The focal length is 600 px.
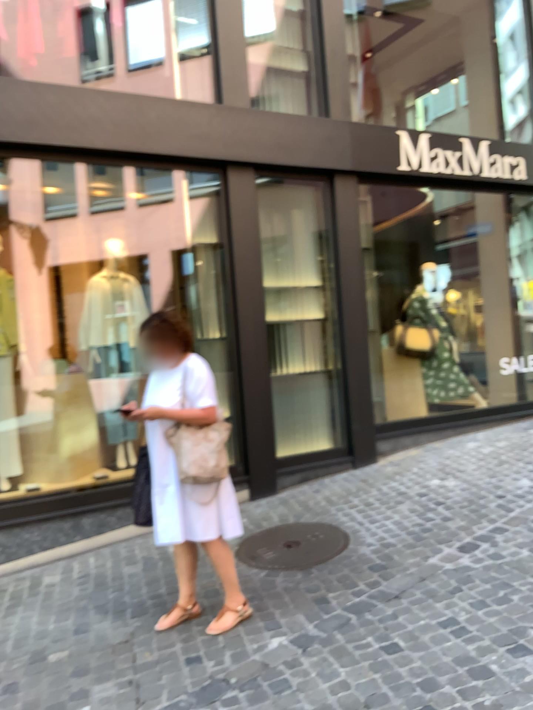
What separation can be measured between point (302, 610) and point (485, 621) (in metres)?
0.88

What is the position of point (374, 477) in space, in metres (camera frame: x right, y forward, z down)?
(0.89, 4.99, 1.03)

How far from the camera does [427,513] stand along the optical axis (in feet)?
13.4

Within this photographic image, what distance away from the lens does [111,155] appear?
4531 mm

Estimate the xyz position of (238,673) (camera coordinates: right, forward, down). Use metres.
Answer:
(-0.12, 2.58, 1.38)

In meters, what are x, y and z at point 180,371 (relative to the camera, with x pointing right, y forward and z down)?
(-0.43, 2.96, 0.09)

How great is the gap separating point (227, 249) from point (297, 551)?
2.49 meters

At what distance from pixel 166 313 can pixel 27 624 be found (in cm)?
188

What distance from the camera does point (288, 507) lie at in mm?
4602

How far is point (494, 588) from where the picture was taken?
291 cm

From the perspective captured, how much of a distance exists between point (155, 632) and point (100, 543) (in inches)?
57.3

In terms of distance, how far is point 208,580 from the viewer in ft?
11.3

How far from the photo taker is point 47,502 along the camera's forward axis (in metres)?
4.22

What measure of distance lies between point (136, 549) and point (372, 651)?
2.06 meters

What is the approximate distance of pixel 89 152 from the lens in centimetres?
443

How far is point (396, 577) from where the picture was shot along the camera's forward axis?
127 inches

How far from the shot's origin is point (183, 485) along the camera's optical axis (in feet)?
9.50
